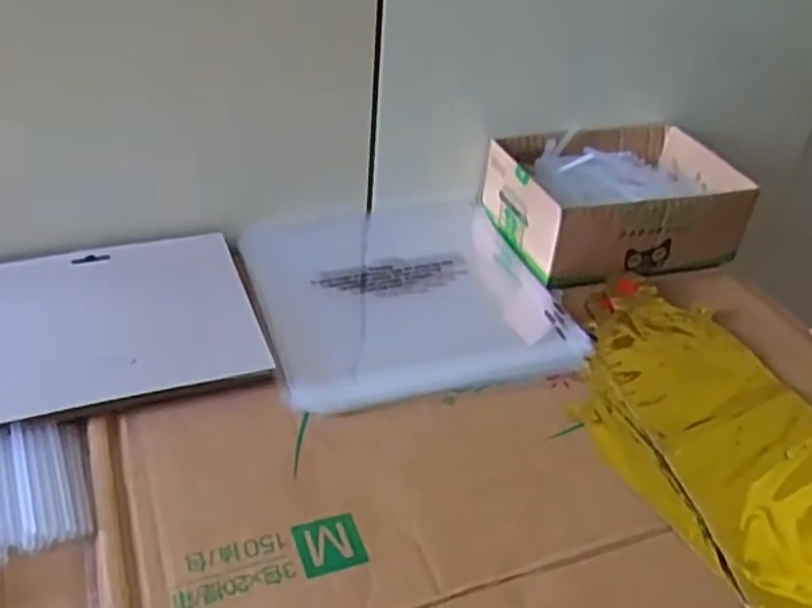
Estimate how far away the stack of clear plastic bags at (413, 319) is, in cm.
60.4
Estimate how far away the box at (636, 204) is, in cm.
66.6
